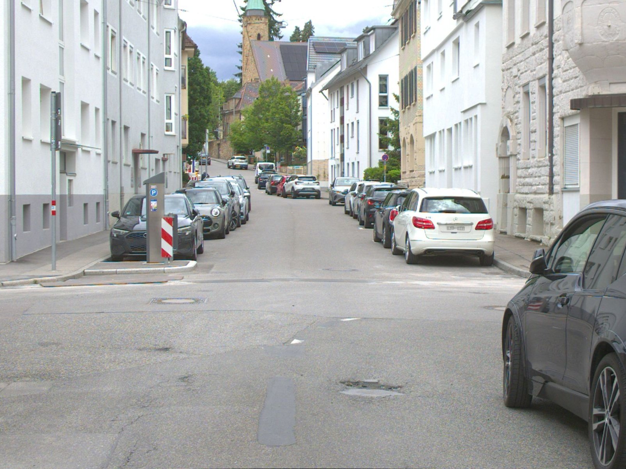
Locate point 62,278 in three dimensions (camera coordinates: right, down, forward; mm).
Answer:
(-4302, 754, 22932)

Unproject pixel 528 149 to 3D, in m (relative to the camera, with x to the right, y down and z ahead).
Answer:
(5.59, -2.18, 34.78)

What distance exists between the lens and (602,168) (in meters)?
25.9

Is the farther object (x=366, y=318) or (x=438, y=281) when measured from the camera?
(x=438, y=281)

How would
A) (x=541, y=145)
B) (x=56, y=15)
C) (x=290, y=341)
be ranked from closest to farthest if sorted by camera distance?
(x=290, y=341) < (x=56, y=15) < (x=541, y=145)

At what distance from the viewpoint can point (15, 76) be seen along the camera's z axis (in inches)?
1029

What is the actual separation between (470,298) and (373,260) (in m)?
8.67

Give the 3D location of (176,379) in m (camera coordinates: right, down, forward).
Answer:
(-1.17, 1.23, 11.48)

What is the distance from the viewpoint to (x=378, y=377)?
38.2 feet

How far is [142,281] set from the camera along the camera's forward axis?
2201cm

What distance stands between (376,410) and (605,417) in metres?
2.51

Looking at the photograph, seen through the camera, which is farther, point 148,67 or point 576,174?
point 148,67

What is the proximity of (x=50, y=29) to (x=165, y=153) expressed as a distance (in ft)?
82.5

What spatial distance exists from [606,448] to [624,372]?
532 millimetres

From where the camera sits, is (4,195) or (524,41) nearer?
(4,195)

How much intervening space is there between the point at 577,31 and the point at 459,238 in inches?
183

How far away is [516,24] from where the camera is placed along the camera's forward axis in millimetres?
36682

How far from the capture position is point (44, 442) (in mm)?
8603

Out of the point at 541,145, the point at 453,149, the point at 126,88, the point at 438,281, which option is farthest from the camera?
the point at 453,149

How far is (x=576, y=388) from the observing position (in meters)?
8.47

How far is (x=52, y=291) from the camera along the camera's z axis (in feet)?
68.2

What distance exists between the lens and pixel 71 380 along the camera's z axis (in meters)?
11.5

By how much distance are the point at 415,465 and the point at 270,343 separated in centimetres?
623
